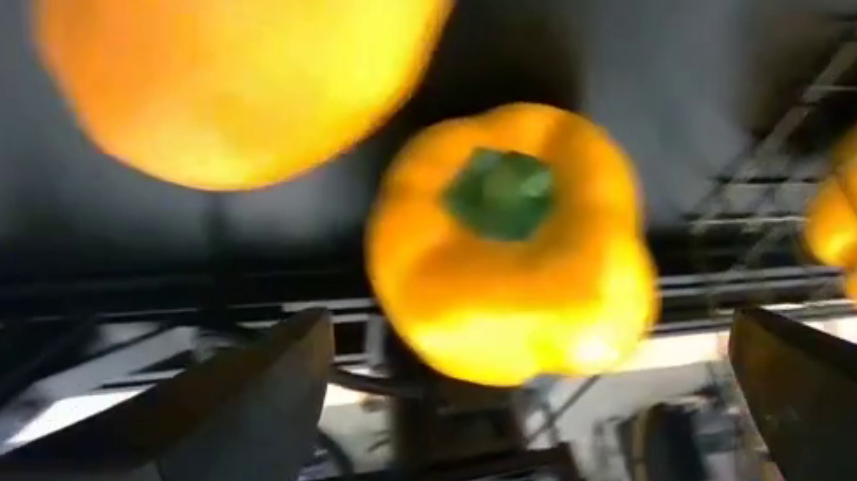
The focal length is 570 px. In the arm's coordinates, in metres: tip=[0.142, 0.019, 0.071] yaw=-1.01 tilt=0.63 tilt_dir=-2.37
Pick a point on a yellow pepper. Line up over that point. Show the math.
Yellow pepper: at (513, 263)
Where the gripper would land: (486, 48)
Error right in the picture ≈ -0.002 m
Error up in the picture ≈ -0.024 m
Picture right, in the arm's axes = (cos(yaw), sin(yaw)) = (cos(-1.01), sin(-1.01)) = (0.532, -0.847)
Picture up, in the arm's axes = (-sin(yaw), cos(yaw)) = (0.847, 0.532)
Move = error right * picture right + error up * picture up = -0.002 * (0.532, -0.847) + (-0.024) * (0.847, 0.532) = (-0.021, -0.011) m
Goal = tip + move = (0.142, 0.019) + (-0.021, -0.011) = (0.121, 0.008) m
Distance to move = sqrt((-0.021)^2 + (-0.011)^2) = 0.024 m
Lined up before moving (within 0.02 m)? 0.024 >= 0.02, so no
